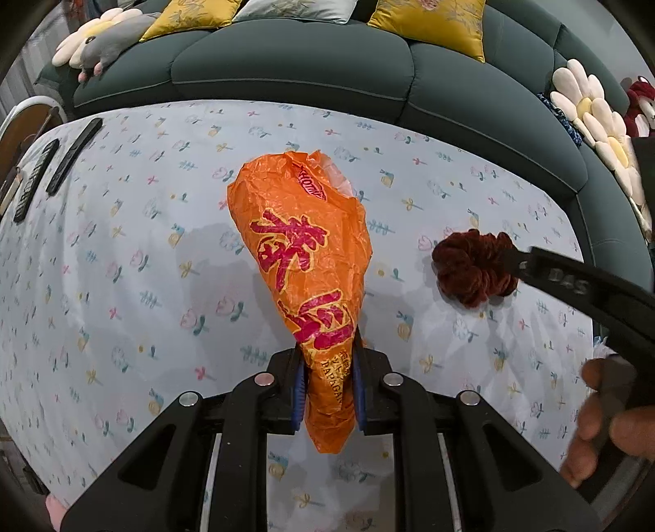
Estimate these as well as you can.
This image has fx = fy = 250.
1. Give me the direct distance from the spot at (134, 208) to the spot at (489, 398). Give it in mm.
roughly 361 mm
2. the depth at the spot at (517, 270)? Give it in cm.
13.6 cm, roughly.
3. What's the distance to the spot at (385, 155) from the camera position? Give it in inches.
Roughly 9.3 in from the viewpoint.
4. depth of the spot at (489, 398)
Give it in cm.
The spot at (489, 398) sits about 15.5 cm away.
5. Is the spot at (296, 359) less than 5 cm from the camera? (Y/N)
N
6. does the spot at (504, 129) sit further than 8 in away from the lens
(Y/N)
Y
